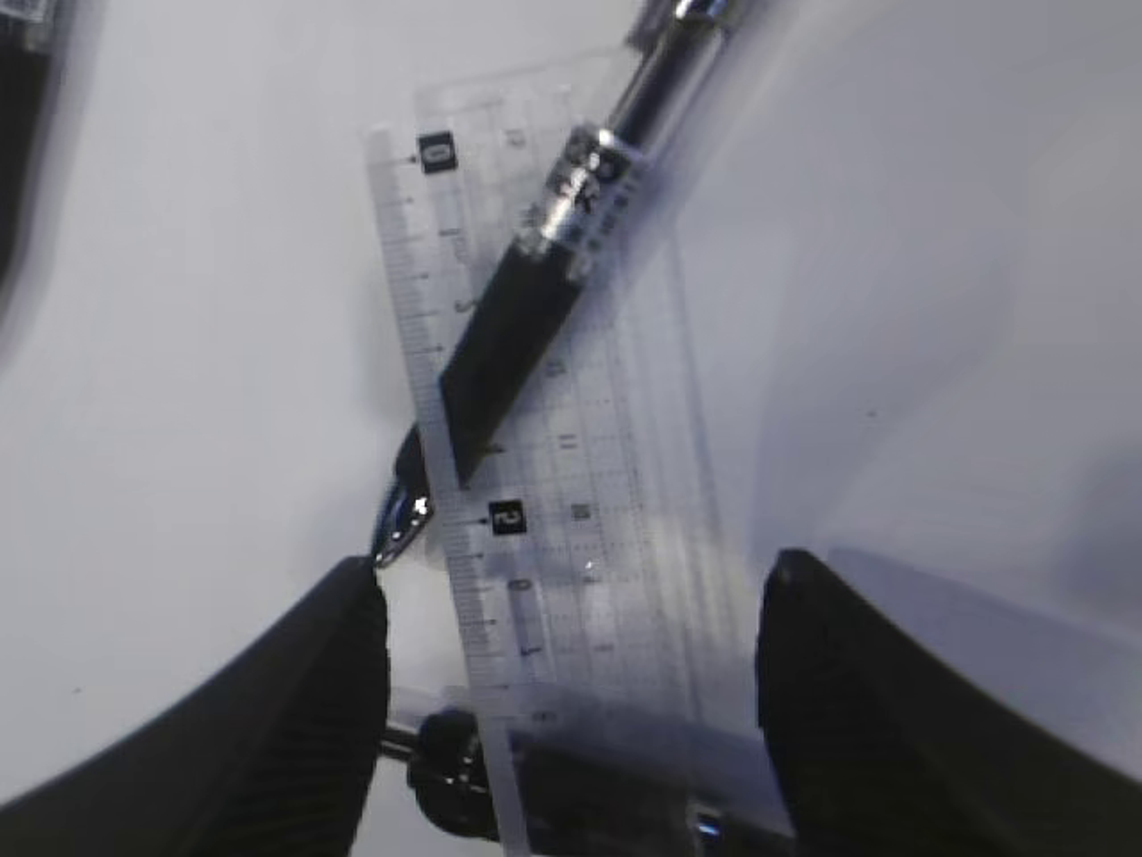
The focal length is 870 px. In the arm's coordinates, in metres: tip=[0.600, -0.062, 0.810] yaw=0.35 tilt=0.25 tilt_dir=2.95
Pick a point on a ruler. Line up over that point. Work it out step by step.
Ruler: pixel (600, 634)
Going straight down, the gripper lands at: (572, 561)
Offset right in the image ≈ 0.004 m
Offset up in the image ≈ -0.012 m
Image right, in the arm's axes = (cos(yaw), sin(yaw)) = (cos(0.35), sin(0.35)) = (0.939, 0.343)
Image up, in the arm's axes = (-sin(yaw), cos(yaw)) = (-0.343, 0.939)
Move = offset right × image right + offset up × image up = 0.004 × (0.939, 0.343) + (-0.012) × (-0.343, 0.939) = (0.008, -0.010) m
Goal = tip + move = (0.600, -0.062) + (0.008, -0.010) = (0.608, -0.072) m
Length of the move = √(0.008² + (-0.010)²) = 0.013 m
Lined up already (within 0.02 m)? 0.013 < 0.02, so yes
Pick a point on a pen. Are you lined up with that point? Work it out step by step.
Pen: pixel (545, 268)
Going straight down, the gripper lands at: (572, 561)
Offset right in the image ≈ -0.004 m
Offset up in the image ≈ 0.042 m
Image right, in the arm's axes = (cos(yaw), sin(yaw)) = (cos(0.35), sin(0.35)) = (0.939, 0.343)
Image up, in the arm's axes = (-sin(yaw), cos(yaw)) = (-0.343, 0.939)
Move = offset right × image right + offset up × image up = -0.004 × (0.939, 0.343) + 0.042 × (-0.343, 0.939) = (-0.018, 0.038) m
Goal = tip + move = (0.600, -0.062) + (-0.018, 0.038) = (0.582, -0.024) m
Length of the move = √((-0.018)² + 0.038²) = 0.042 m
Lined up (within 0.02 m)? 0.042 ≥ 0.02, so no
